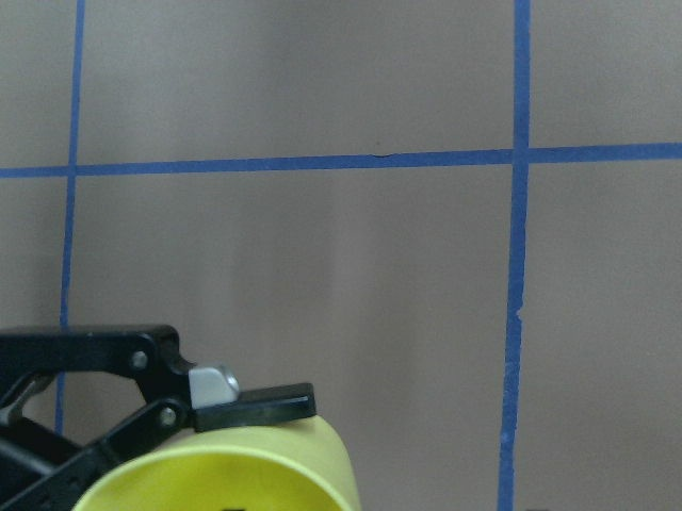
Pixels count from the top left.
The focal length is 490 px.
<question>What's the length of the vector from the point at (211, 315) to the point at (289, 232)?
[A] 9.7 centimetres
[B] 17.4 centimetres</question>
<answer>[A] 9.7 centimetres</answer>
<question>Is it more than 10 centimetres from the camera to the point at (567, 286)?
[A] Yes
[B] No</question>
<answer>[A] Yes</answer>
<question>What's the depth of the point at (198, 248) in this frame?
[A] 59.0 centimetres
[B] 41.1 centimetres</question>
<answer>[B] 41.1 centimetres</answer>
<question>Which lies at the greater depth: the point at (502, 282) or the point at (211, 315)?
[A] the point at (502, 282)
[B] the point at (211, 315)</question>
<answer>[B] the point at (211, 315)</answer>
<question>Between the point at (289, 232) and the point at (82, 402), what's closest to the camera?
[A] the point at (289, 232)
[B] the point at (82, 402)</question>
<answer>[A] the point at (289, 232)</answer>
